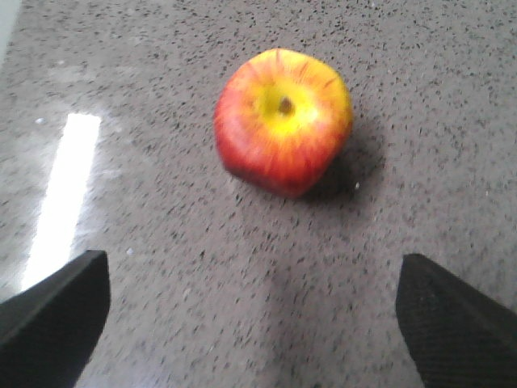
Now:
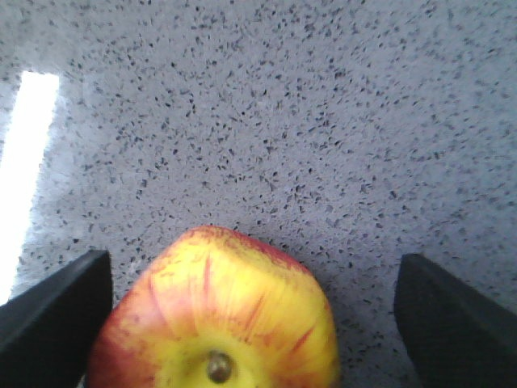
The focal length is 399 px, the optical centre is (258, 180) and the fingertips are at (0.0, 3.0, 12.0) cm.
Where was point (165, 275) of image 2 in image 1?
[255, 57]
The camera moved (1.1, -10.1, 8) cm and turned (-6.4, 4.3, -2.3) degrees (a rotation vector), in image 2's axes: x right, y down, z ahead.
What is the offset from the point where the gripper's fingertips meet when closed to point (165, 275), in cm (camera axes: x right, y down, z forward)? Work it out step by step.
Same point in image 1: (255, 57)
Lens distortion: small
With the camera's turn undone = (255, 57) rotated by (6.4, -4.3, 2.3) degrees = (230, 5)
Disparity in y = 5 - 275 = -270 px
Pixels from centre = 5 - 180 = -175 px
Depth = (focal length * move down - pixels from centre * move ahead) / disparity = (399 * (-10.1) - (-175) * 8) / (-270) = (-4029.9 - (-1400)) / (-270) = -2629.9 / (-270) = 9.7 cm
Right of the camera = (x - centre x) * depth / focal length = (165 - 258) * 9.7 / 399 = -2.3 cm
Down from the camera = (y - centre y) * depth / focal length = (275 - 180) * 9.7 / 399 = 2.3 cm
Offset = (right, down, depth) - fingertips = (-2.3, 2.3, 9.7) - (0.0, 3.0, 12.0) = (-2.3, -0.7, -2.3) cm
Between the fingers? maybe
